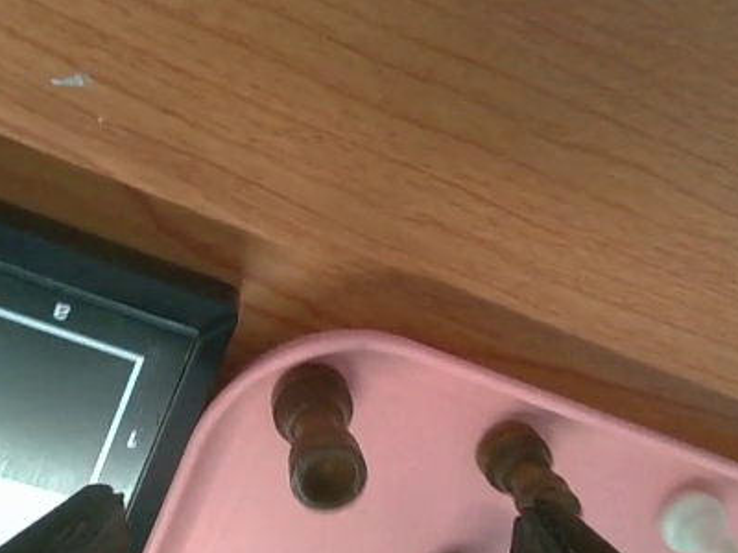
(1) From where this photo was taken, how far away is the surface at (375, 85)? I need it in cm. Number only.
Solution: 13.9
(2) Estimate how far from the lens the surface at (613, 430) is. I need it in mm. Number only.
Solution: 153
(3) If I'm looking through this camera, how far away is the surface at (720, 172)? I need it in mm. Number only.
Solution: 157
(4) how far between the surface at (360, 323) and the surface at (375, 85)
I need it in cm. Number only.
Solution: 4.8
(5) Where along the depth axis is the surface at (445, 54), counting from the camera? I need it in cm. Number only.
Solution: 14.0
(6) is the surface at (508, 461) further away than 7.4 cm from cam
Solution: yes
